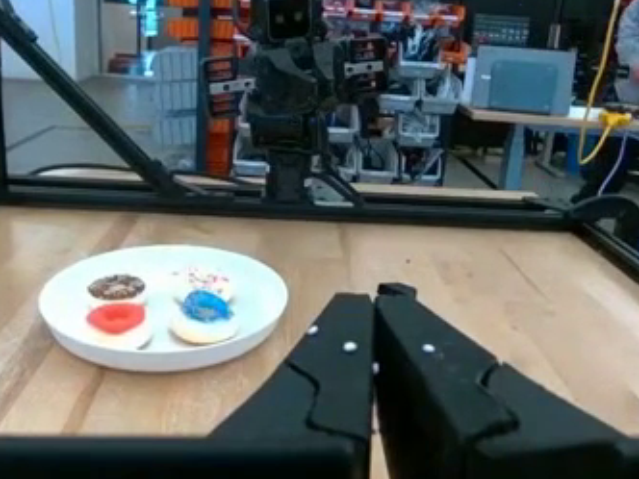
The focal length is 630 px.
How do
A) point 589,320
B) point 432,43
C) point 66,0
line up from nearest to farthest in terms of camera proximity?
point 589,320 < point 432,43 < point 66,0

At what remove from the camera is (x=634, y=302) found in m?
0.596

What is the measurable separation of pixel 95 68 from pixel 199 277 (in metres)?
4.451

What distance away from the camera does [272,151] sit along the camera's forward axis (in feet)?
2.450

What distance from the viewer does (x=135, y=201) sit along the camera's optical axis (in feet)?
2.458

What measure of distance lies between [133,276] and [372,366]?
0.477 metres

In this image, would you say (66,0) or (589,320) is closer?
(589,320)

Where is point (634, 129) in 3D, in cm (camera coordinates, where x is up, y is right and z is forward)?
(37.6, 107.3, 211.9)

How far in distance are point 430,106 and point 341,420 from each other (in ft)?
7.368

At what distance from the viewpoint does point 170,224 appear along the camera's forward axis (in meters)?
0.712

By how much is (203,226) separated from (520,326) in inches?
14.23

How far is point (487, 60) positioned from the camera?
6.929 feet

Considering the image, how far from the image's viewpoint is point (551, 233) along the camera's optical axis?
2.505ft

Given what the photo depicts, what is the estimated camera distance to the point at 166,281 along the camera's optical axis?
525mm

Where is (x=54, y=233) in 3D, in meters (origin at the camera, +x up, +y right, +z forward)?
(0.007, -0.282, 0.657)

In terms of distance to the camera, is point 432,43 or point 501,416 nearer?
point 501,416

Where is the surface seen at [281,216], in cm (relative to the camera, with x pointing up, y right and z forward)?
(2.9, -4.6, 75.4)

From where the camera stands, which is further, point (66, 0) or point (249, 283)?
point (66, 0)

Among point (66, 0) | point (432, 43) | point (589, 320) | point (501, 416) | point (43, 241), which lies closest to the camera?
point (501, 416)

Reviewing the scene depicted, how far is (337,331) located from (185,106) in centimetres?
259.2

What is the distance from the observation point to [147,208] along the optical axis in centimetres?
74.7

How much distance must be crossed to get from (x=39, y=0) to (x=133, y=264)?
4567 millimetres

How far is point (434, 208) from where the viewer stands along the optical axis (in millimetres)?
794
